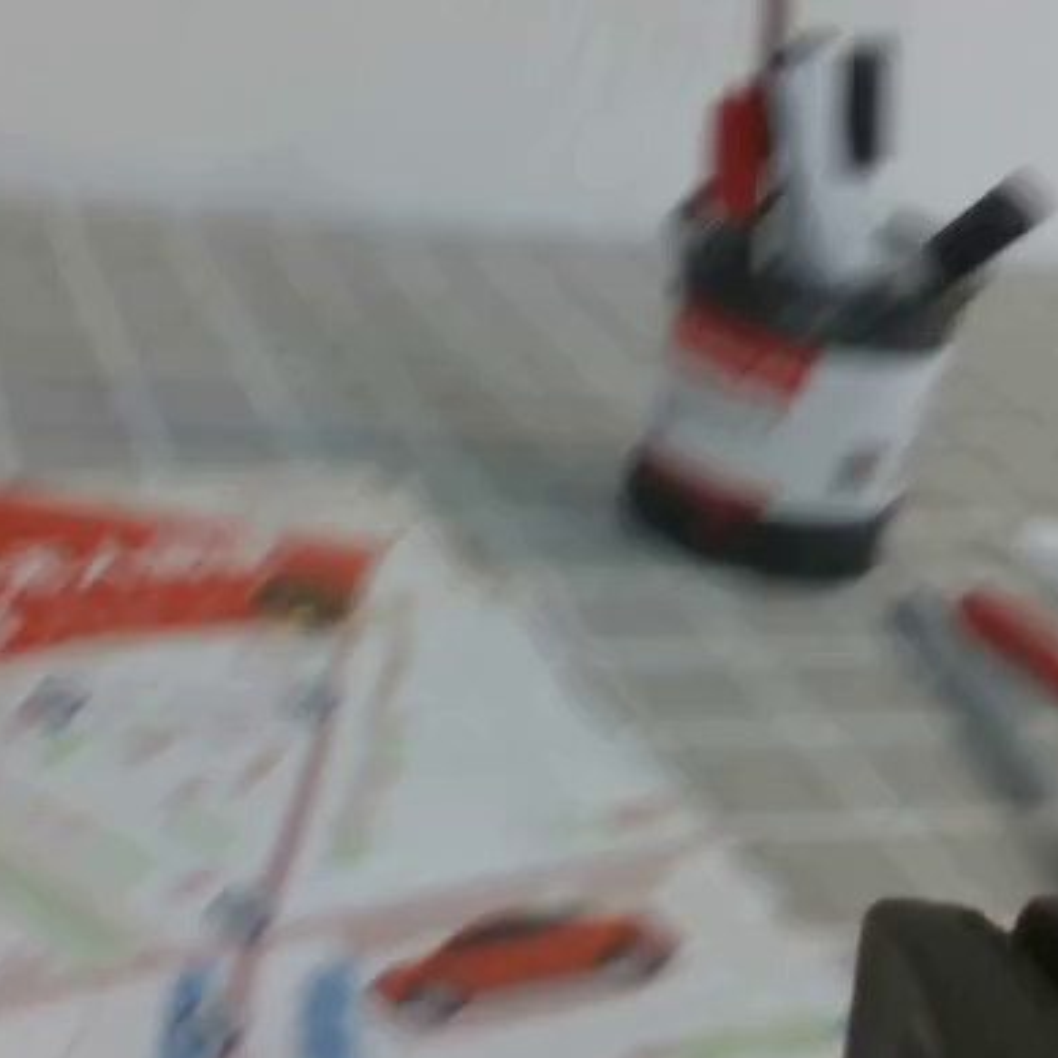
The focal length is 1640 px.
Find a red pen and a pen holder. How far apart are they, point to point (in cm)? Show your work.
Red pen: at (1007, 624), depth ≈ 48.0 cm
Pen holder: at (795, 387), depth ≈ 46.5 cm
Gap in the image plane ≈ 9.3 cm
Depth gap = 48.0 − 46.5 = 1.5 cm
Distance = √(gap in the image plane² + depth gap²) = √(9.3² + 1.5²) = 9.4 cm
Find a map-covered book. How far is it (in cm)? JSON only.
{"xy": [246, 945], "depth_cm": 27.7}
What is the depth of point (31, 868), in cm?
28.7
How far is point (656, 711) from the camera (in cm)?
42.4
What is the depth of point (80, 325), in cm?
59.5
